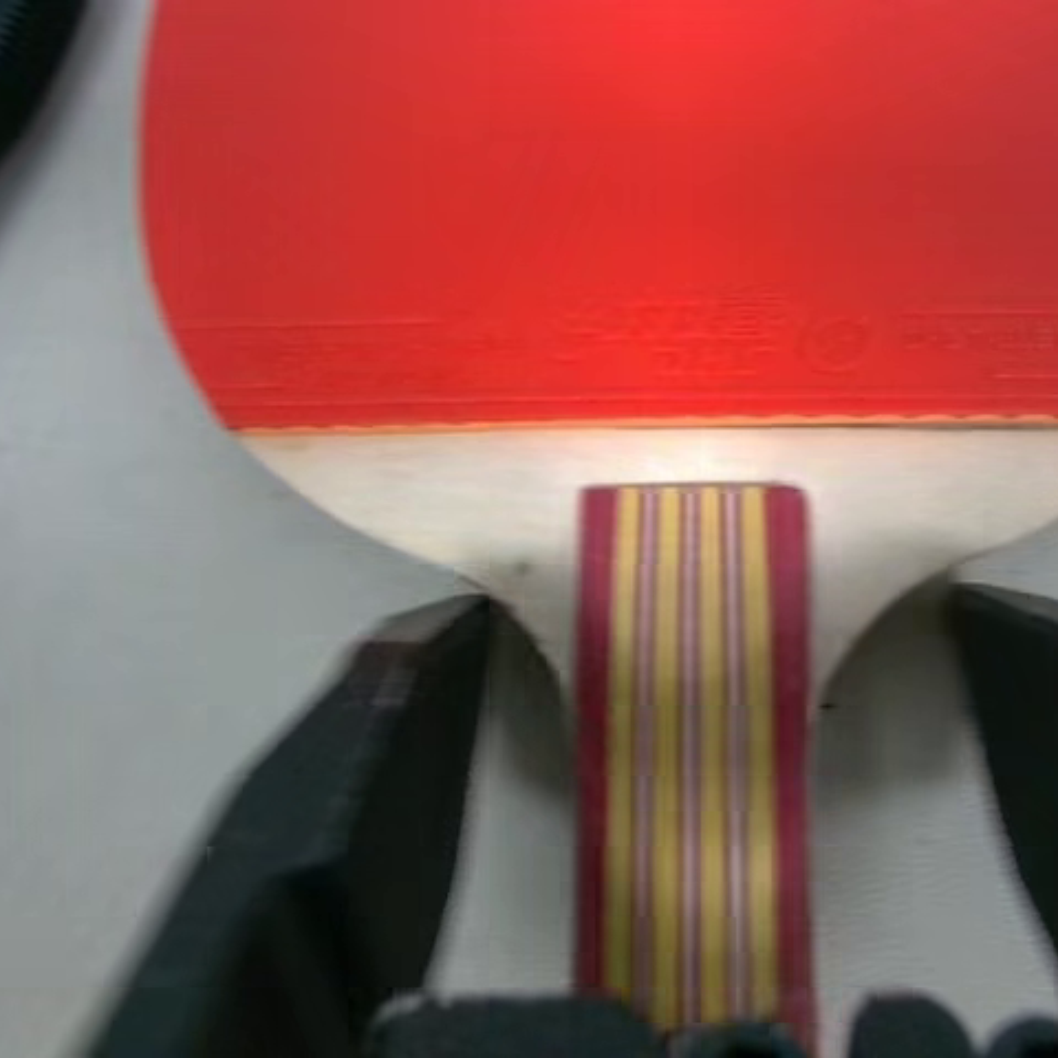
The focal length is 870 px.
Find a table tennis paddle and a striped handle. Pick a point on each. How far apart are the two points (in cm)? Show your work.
Table tennis paddle: at (697, 270), depth ≈ 10.3 cm
Striped handle: at (691, 649), depth ≈ 9.1 cm
Difference in the image plane ≈ 4.3 cm
Depth difference = 10.3 − 9.1 = 1.2 cm
Total distance = √(difference in the image plane² + depth difference²) = √(4.3² + 1.2²) = 4.5 cm
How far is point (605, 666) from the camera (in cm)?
9.2
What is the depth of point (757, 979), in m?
0.080
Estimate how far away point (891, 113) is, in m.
0.104
